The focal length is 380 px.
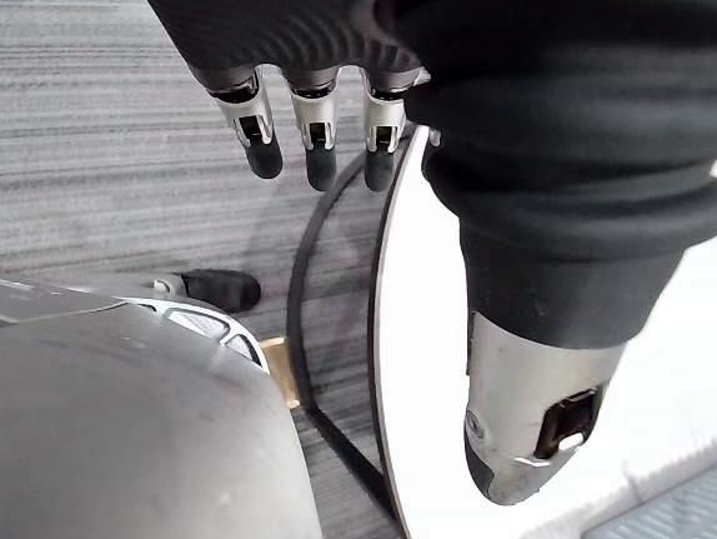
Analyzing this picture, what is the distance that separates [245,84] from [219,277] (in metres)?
0.446

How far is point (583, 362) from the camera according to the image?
59 mm

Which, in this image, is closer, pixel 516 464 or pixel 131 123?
pixel 516 464

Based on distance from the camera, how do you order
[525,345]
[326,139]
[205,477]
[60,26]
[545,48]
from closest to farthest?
[545,48], [525,345], [205,477], [326,139], [60,26]

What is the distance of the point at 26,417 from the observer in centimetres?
8.5

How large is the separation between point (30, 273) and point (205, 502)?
1.871 ft

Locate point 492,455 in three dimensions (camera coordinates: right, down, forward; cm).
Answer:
(2.8, 3.9, 7.9)

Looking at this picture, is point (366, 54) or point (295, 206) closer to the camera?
point (366, 54)

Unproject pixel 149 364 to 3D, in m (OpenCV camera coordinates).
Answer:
(-0.067, 0.031, 0.121)

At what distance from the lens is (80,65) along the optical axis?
0.536 meters

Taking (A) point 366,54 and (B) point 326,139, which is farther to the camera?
(B) point 326,139

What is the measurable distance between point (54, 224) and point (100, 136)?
135mm

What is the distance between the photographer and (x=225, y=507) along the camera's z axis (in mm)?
94

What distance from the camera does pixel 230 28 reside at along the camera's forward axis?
0.238 ft

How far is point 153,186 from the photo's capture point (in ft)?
1.786

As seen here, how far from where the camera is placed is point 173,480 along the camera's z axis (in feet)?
0.288

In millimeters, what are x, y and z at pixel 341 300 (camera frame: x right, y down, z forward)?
(-26, 49, 595)

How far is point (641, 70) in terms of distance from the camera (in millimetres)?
36

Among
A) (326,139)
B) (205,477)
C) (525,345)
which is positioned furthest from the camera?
(326,139)

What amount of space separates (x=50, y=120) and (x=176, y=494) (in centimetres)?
62.8

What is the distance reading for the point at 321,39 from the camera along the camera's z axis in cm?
7.0

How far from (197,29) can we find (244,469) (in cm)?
11.0

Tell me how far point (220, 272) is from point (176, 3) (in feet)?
1.671
